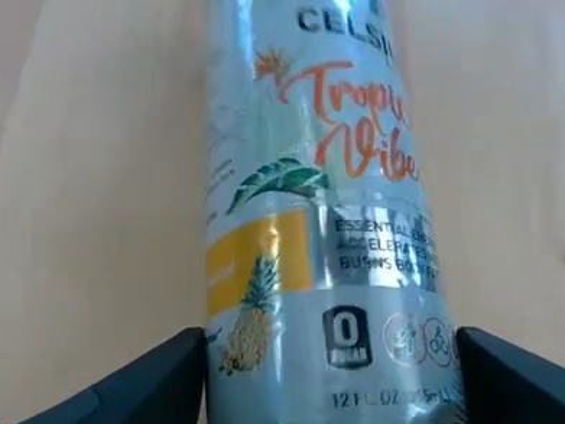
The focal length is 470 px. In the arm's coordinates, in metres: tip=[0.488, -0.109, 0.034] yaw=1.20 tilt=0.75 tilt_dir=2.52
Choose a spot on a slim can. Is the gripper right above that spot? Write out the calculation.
Slim can: at (335, 395)
Going straight down, the gripper lands at: (323, 346)
Error right in the image ≈ -0.007 m (measured in the arm's xy plane; from this camera angle, the point appears right of the landing spot)
Error up in the image ≈ -0.013 m
Image right, in the arm's axes = (cos(yaw), sin(yaw)) = (cos(1.20), sin(1.20)) = (0.362, 0.932)
Image up, in the arm's axes = (-sin(yaw), cos(yaw)) = (-0.932, 0.362)
Move = error right × image right + error up × image up = -0.007 × (0.362, 0.932) + (-0.013) × (-0.932, 0.362) = (0.010, -0.011) m
New position = tip + move = (0.488, -0.109) + (0.010, -0.011) = (0.498, -0.120) m
Distance to move = √(0.010² + (-0.011)²) = 0.015 m
Lined up (within 0.02 m)? 0.015 < 0.02, so yes
